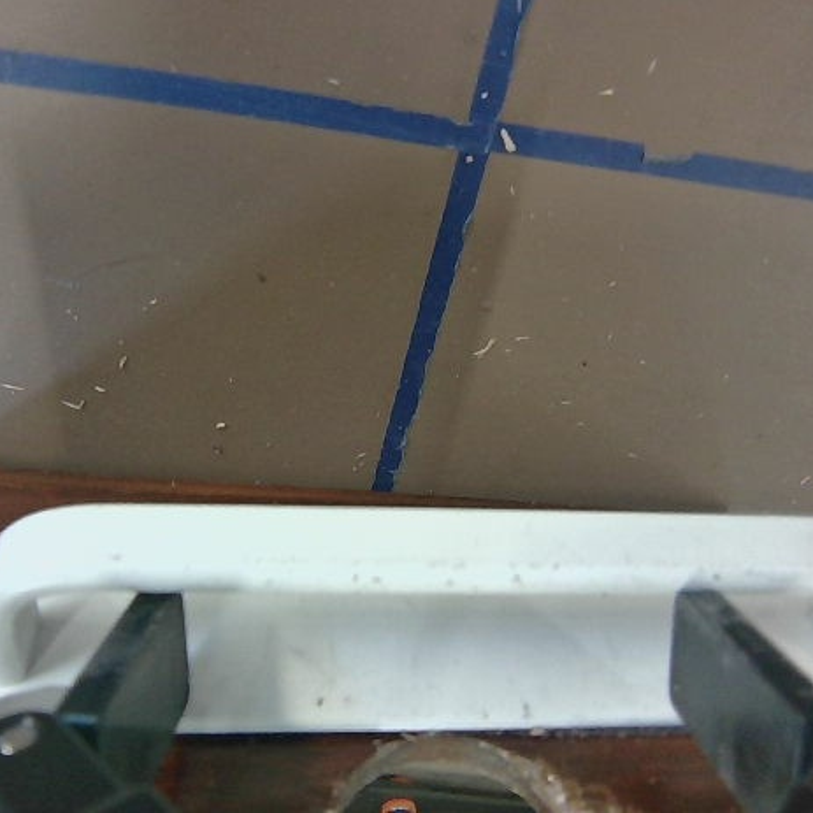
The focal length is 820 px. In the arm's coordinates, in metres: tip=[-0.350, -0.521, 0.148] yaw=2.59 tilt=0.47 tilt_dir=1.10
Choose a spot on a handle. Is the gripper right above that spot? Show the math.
Handle: pixel (439, 559)
Spot straight below the gripper: (385, 233)
Gap right in the picture ≈ 0.001 m
Gap up in the picture ≈ 0.023 m, after correcting for the viewing angle (in raw pixels, the point is below the landing spot)
Picture right, in the arm's axes = (cos(yaw), sin(yaw)) = (cos(2.59), sin(2.59)) = (-0.852, 0.524)
Picture up, in the arm's axes = (-sin(yaw), cos(yaw)) = (-0.524, -0.852)
Move = gap right × picture right + gap up × picture up = 0.001 × (-0.852, 0.524) + 0.023 × (-0.524, -0.852) = (-0.013, -0.019) m
Goal = tip + move = (-0.350, -0.521) + (-0.013, -0.019) = (-0.363, -0.540) m
Length of the move = √((-0.013)² + (-0.019)²) = 0.023 m
Lined up (within 0.02 m)? 0.023 ≥ 0.02, so no
